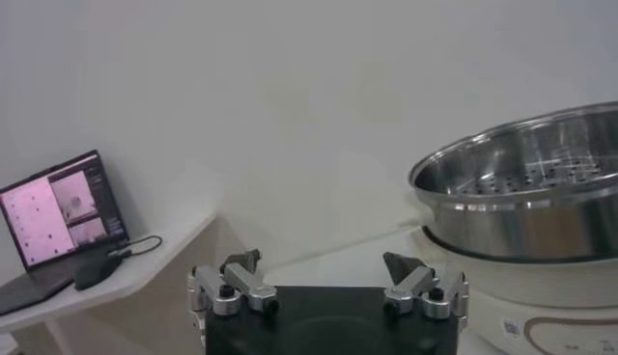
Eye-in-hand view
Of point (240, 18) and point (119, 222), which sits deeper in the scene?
point (119, 222)
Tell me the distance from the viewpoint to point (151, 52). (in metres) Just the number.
0.77
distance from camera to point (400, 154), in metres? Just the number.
0.74
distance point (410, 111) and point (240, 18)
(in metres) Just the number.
0.44
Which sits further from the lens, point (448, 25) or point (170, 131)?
point (170, 131)
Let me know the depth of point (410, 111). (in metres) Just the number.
0.72
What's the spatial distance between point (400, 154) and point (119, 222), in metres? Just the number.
0.75
